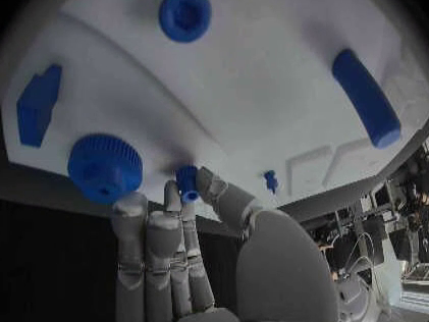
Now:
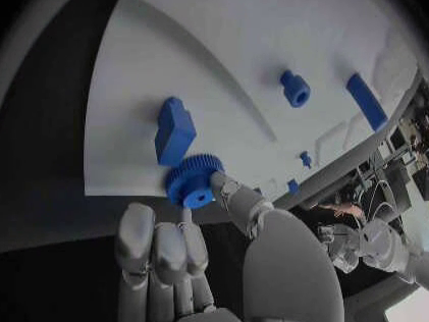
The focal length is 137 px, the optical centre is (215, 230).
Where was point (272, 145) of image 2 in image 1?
[216, 146]
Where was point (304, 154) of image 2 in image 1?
[269, 174]
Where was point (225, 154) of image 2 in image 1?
[142, 143]
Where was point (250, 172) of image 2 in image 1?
hidden
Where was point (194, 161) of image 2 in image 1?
[94, 145]
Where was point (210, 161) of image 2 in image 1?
[114, 148]
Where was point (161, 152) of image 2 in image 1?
moved
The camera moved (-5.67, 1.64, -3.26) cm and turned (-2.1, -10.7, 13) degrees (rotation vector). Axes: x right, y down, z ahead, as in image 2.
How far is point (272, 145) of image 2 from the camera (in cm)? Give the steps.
Match in image 1: (216, 146)
Lens distortion: too large to triangulate
Depth by eye ≈ 13.4 cm
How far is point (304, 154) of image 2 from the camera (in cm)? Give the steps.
Match in image 1: (269, 174)
Lens distortion: too large to triangulate
Depth by eye ≈ 16.7 cm
